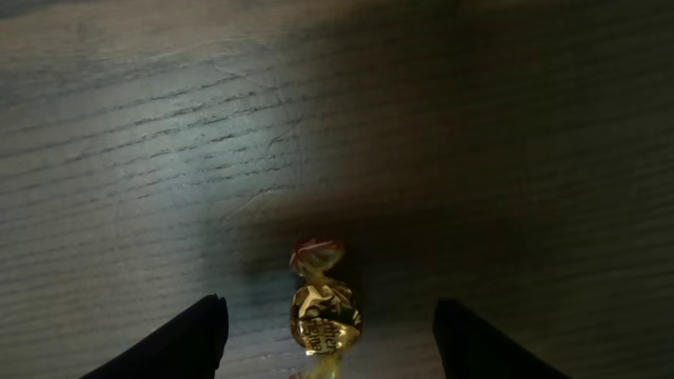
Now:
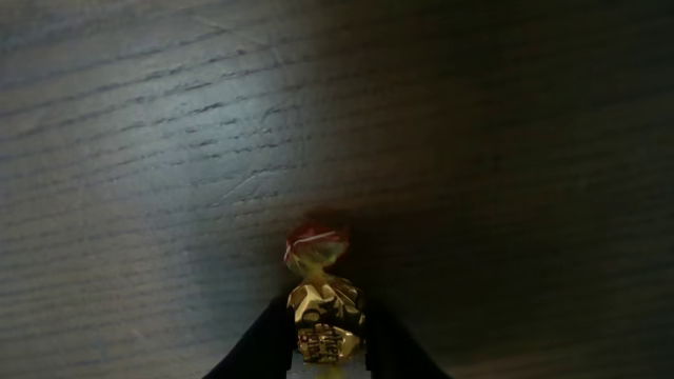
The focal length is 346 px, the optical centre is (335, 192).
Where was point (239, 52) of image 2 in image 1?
[250, 93]
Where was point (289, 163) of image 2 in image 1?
[289, 183]
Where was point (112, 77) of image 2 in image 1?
[145, 114]
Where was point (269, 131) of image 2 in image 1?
[273, 156]
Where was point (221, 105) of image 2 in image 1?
[234, 136]
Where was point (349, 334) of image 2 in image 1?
[345, 327]
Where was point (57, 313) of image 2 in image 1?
[87, 314]
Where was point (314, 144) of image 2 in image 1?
[310, 167]
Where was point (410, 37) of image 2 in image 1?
[387, 81]
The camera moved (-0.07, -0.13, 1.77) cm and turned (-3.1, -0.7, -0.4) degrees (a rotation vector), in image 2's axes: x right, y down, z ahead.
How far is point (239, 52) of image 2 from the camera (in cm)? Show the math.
Same point in image 1: (250, 93)
Lens distortion: small
Corrected for the turn = (250, 93) rotated by (3.1, 0.7, 0.4) degrees = (254, 72)
Shift in y = 72 − 52 = 20 px
Pixels from centre = 72 − 192 = -120 px
Depth = (focal length × move down − pixels from centre × move ahead) ÷ shift = (346 × (-0.13) − (-120) × 1.77) ÷ 20 = (-44.98 − (-212.4)) ÷ 20 = 167.42 ÷ 20 = 8.4 cm
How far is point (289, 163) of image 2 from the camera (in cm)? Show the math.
Same point in image 1: (289, 183)
Lens distortion: small
Corrected for the turn = (289, 183) rotated by (3.1, 0.7, 0.4) degrees = (293, 164)
Shift in x = 293 − 289 = 4 px, too small to triangulate
Depth by eye ≈ 8.8 cm
